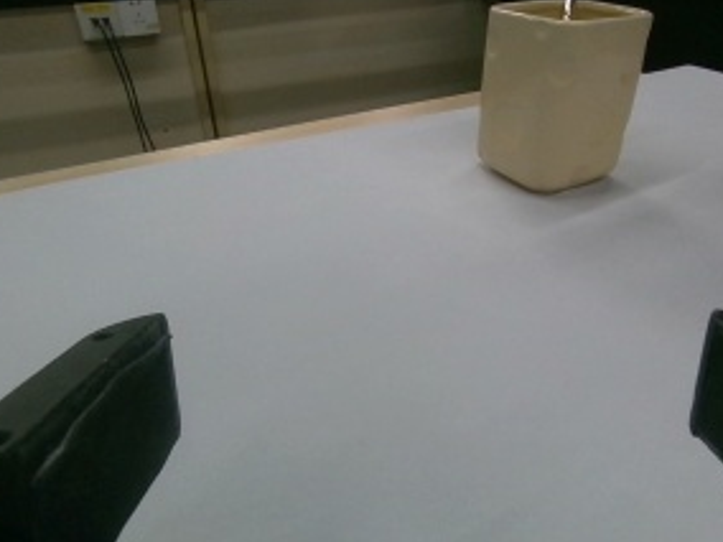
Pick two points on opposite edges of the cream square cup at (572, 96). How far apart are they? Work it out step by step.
Real size ≈ 9.7 cm
Opposite edges: (482, 84), (631, 105)
Size in pixels = √((631 - 482)² + (105 - 84)²) = 150 px
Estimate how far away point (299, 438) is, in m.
0.209
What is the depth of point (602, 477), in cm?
19.4
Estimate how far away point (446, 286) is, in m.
0.289
